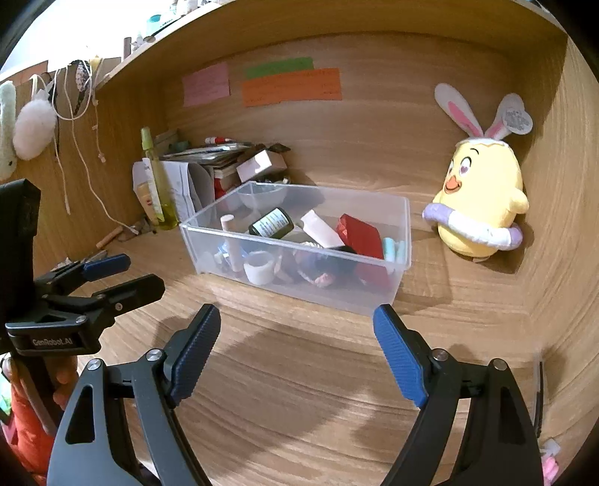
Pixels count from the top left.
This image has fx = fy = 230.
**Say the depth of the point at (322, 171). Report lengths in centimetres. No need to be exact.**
44

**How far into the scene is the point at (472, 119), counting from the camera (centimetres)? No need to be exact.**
24

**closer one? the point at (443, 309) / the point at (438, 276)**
point at (443, 309)

